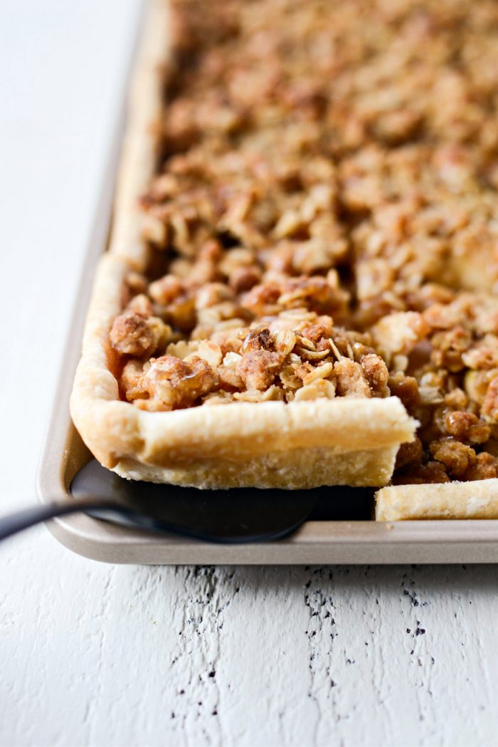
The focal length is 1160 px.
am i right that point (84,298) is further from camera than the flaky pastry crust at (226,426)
yes
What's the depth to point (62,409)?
28.0 cm
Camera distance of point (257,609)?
26.6 cm
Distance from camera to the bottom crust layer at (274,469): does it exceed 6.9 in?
yes
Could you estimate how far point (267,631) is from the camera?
26.2 cm
